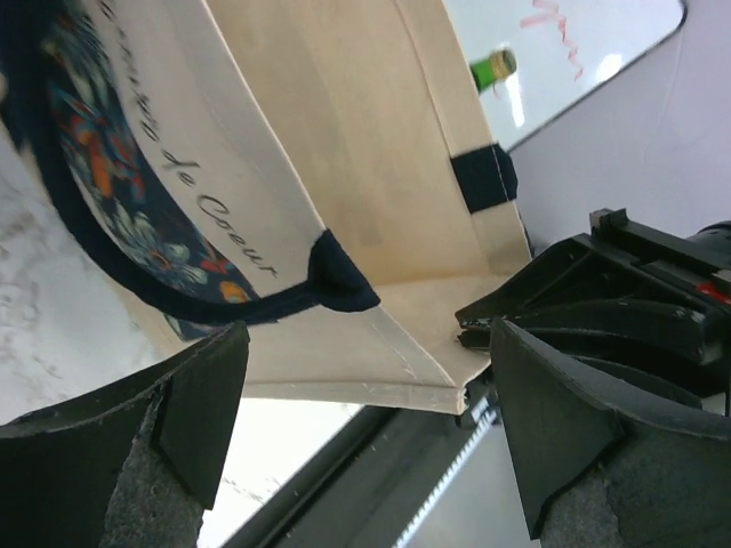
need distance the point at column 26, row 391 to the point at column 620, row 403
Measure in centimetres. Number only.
36
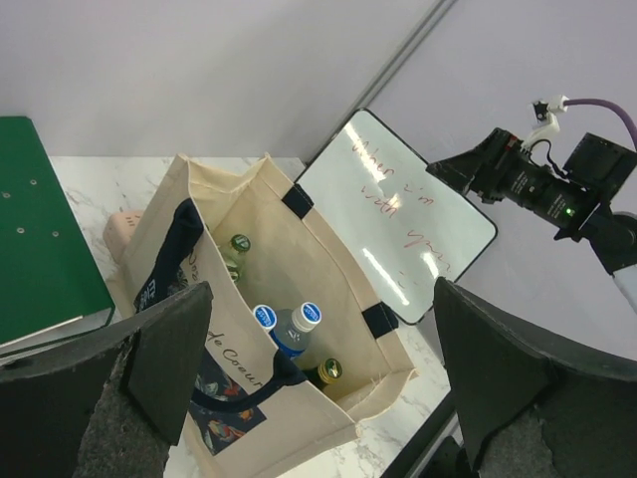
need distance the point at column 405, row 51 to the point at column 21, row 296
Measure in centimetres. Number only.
87
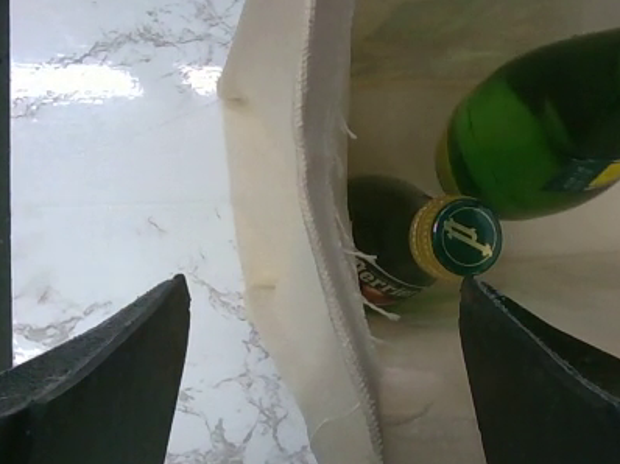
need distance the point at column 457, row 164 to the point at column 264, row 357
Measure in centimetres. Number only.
17
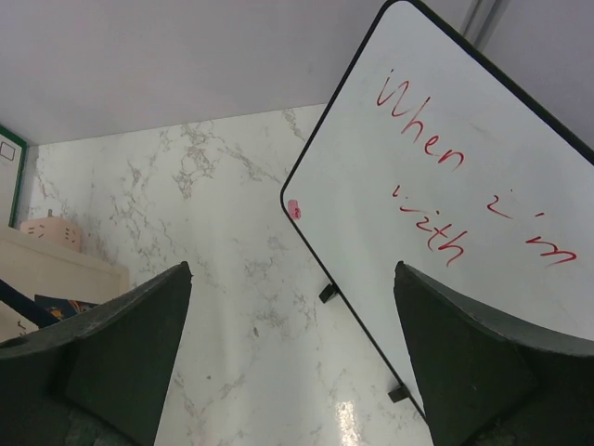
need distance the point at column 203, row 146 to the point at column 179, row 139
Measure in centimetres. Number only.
4
